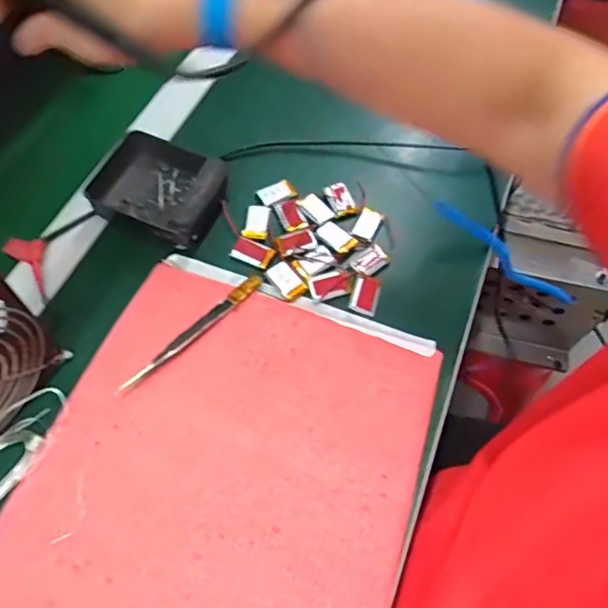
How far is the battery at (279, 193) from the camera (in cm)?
46.4
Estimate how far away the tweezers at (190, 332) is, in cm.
38.8
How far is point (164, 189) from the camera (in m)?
0.43
